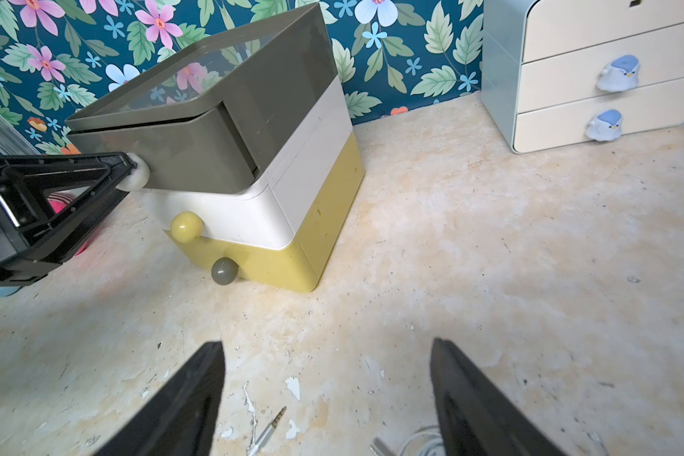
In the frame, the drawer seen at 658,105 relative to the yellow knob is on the right.
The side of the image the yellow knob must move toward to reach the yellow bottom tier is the right.
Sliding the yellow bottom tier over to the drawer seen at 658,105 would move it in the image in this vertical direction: up.
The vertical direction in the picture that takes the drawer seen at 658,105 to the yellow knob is down.
